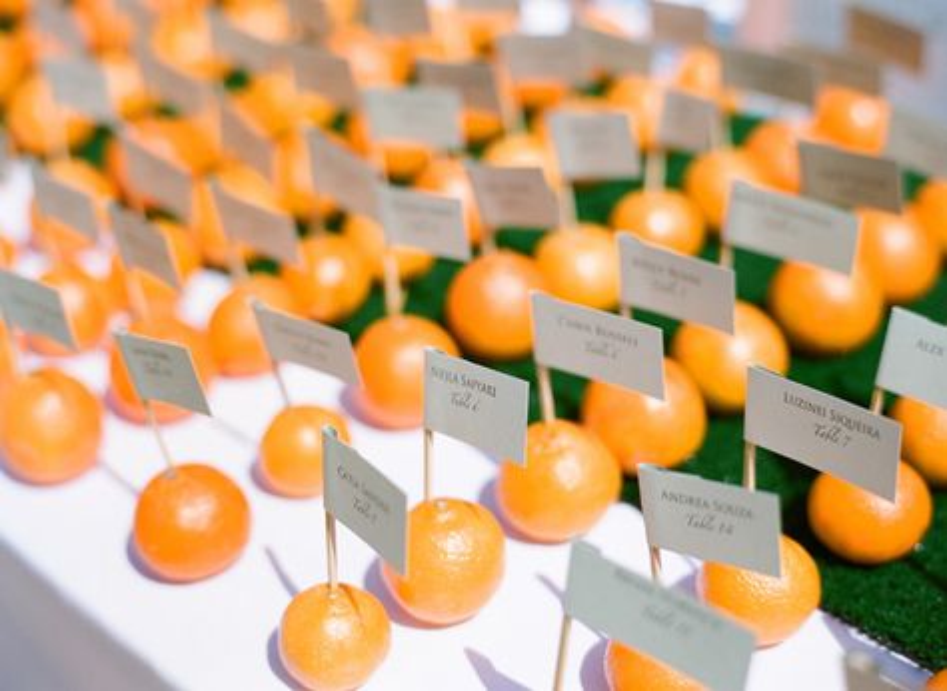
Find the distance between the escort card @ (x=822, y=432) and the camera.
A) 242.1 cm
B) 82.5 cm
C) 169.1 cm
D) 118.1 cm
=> B)
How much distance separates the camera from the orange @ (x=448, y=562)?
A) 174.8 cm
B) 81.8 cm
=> B)
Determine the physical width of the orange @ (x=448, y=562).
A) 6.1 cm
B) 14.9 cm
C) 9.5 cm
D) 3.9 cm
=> A)
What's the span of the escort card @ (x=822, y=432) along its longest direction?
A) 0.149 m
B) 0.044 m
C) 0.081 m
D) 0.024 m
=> C)
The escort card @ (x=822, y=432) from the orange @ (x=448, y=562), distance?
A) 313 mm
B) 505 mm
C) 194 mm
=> C)
